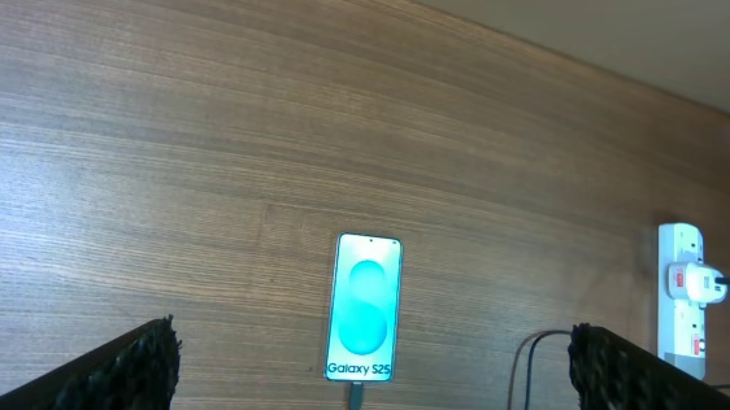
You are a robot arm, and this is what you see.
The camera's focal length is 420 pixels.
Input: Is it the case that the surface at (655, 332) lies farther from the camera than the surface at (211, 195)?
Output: yes
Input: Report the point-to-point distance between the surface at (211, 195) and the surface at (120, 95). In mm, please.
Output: 128
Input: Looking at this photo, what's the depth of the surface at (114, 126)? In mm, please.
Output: 403
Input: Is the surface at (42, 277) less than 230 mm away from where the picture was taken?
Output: no
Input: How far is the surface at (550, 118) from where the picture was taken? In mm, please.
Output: 551
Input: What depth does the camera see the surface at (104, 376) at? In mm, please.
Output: 74
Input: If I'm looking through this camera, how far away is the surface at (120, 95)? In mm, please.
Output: 408
